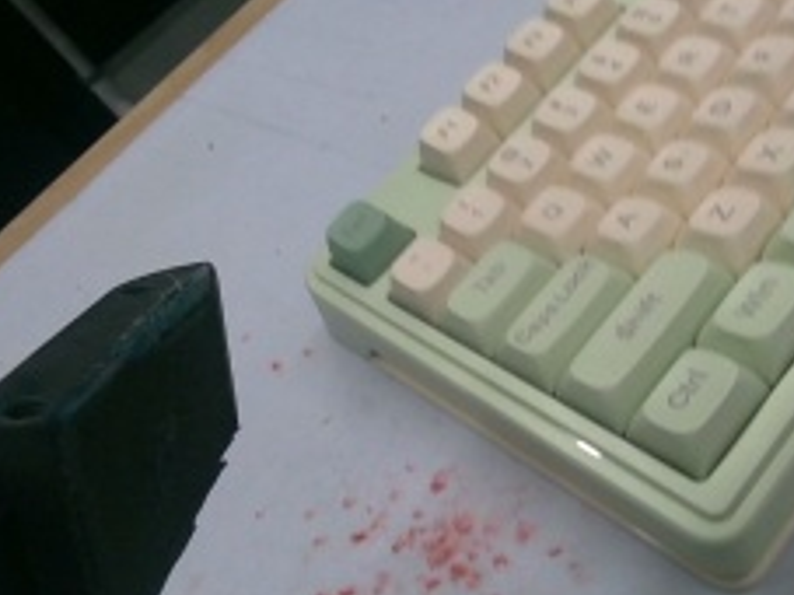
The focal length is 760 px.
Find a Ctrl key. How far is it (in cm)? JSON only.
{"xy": [372, 236], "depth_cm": 19.8}
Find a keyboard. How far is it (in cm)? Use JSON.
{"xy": [767, 106], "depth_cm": 17.7}
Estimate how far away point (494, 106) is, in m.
0.209
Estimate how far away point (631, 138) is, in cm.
19.0
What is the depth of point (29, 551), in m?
0.070
